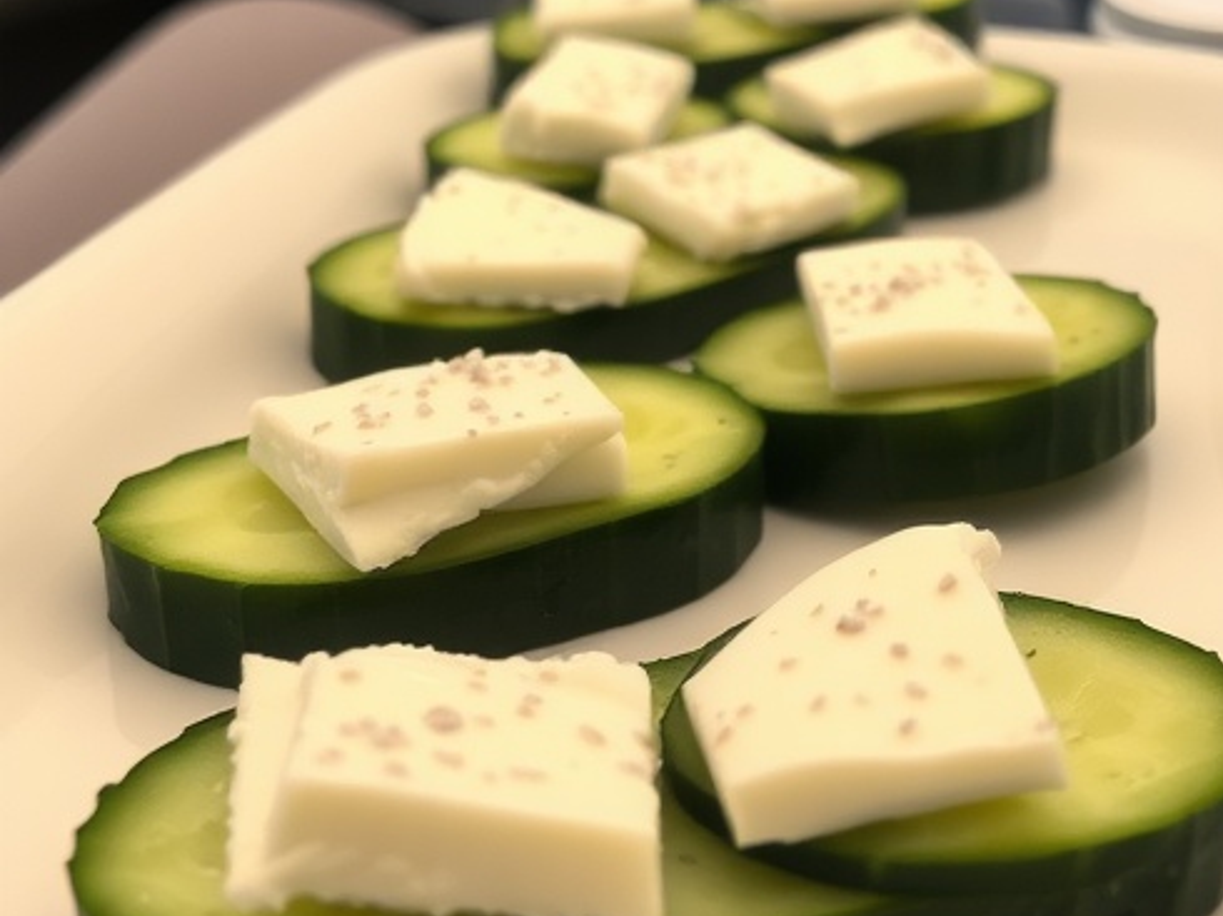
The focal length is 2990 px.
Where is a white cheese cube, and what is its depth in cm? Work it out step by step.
Location: (445, 787)
Edges: (235, 772), (655, 802)
Apparent size = sqrt((655 - 235)**2 + (802 - 772)**2) = 421 px
Actual size ~ 2.6 cm
Depth = focal length * actual size / apparent size = 2990 * 2.6 / 421 = 18.5 cm
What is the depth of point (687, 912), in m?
0.190
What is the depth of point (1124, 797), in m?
0.196
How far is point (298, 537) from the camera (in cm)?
23.5
